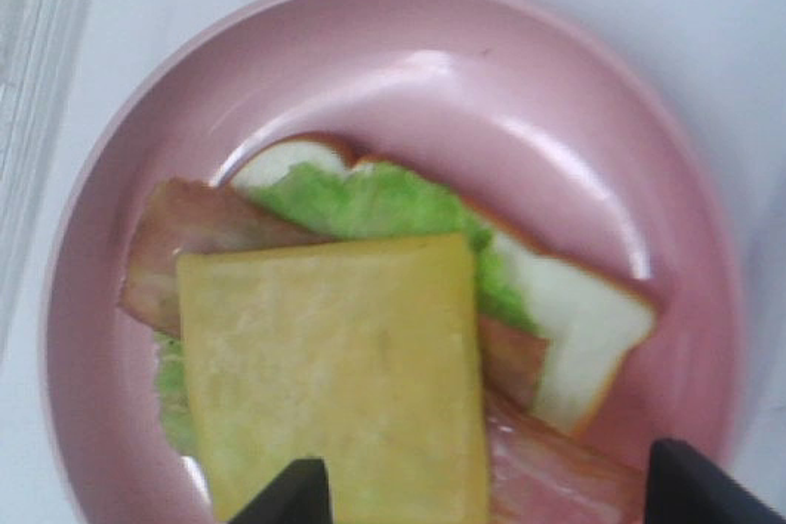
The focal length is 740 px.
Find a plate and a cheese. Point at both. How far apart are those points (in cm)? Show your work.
Plate: pixel (462, 82), depth ~ 21.9 cm
Cheese: pixel (330, 351), depth ~ 20.2 cm
Offset across the image ~ 8.6 cm
Depth offset = 21.9 - 20.2 = 1.7 cm
Distance = sqrt(offset across the image**2 + depth offset**2) = sqrt(8.6**2 + 1.7**2) = 8.8 cm
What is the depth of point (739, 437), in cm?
22.5
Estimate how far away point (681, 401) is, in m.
0.209
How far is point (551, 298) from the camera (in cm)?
20.6
